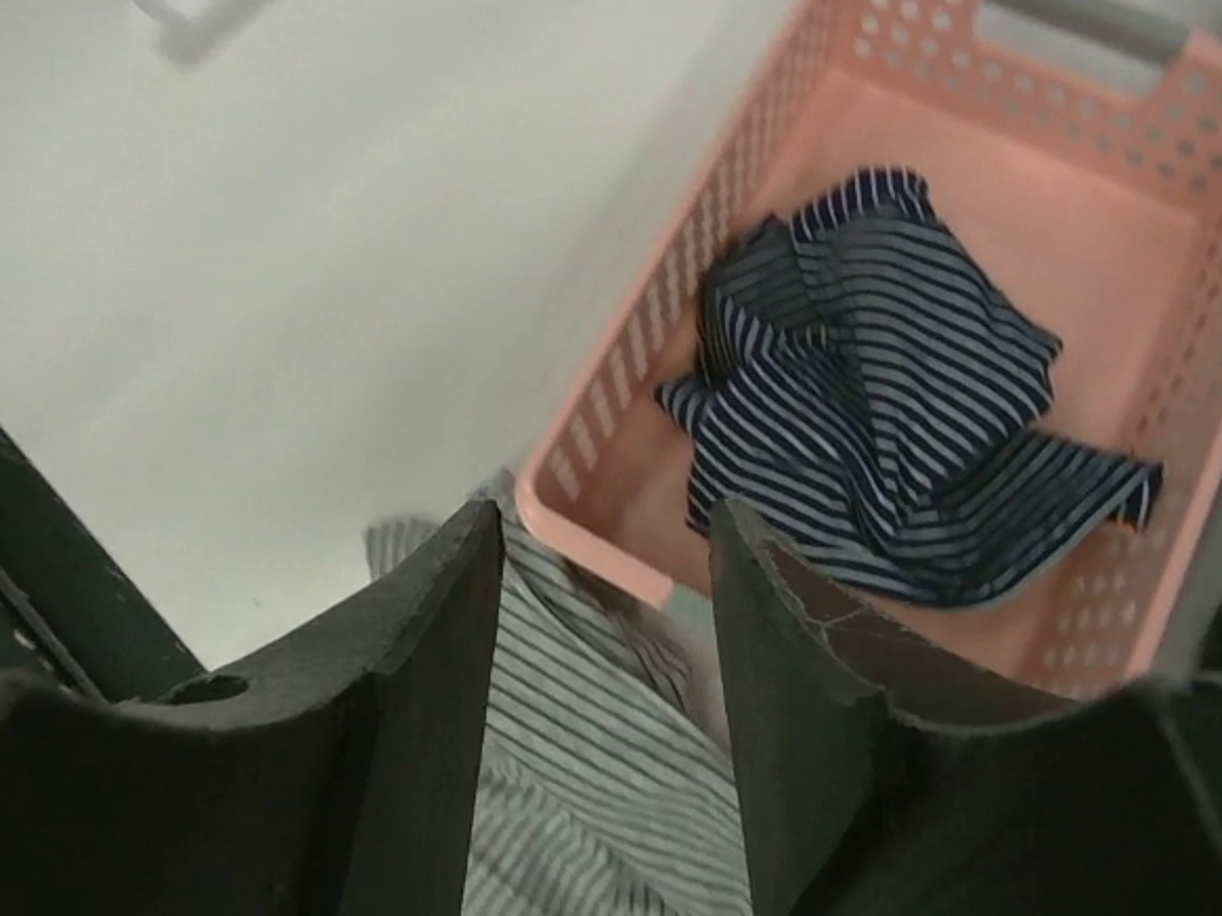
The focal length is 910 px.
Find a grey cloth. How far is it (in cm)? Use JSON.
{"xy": [606, 801], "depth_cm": 32.1}
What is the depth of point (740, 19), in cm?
46.7
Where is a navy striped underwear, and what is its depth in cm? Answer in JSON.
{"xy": [866, 393], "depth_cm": 32.7}
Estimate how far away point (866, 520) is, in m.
0.319
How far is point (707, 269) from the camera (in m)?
0.403
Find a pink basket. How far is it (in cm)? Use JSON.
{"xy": [1124, 202], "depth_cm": 42.2}
